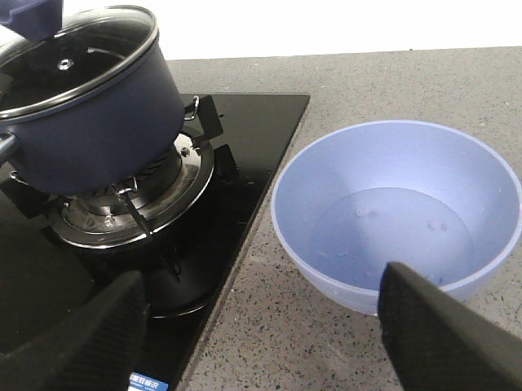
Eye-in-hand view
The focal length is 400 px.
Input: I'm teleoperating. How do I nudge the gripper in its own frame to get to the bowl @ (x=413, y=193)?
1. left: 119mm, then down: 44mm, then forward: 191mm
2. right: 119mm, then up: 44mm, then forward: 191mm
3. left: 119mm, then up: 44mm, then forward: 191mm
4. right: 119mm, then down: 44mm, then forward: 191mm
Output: 4
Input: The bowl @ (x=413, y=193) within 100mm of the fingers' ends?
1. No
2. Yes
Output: 1
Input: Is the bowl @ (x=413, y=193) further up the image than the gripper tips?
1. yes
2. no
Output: 1
